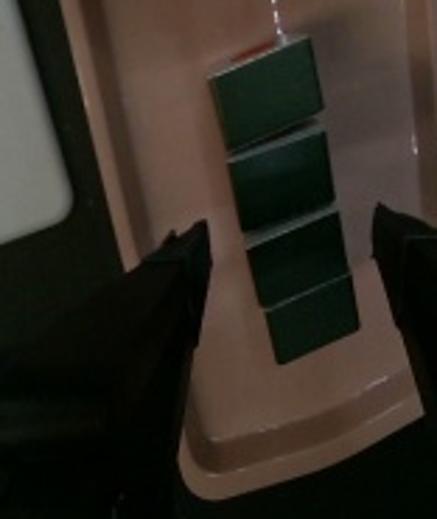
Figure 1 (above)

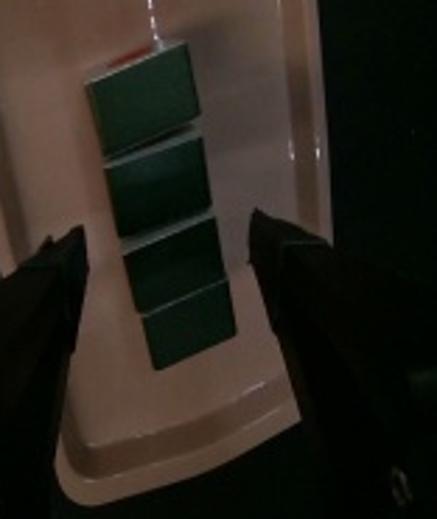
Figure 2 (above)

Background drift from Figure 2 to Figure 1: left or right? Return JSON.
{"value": "right"}

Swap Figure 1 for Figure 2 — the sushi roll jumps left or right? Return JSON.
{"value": "left"}

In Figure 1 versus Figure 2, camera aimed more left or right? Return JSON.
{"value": "left"}

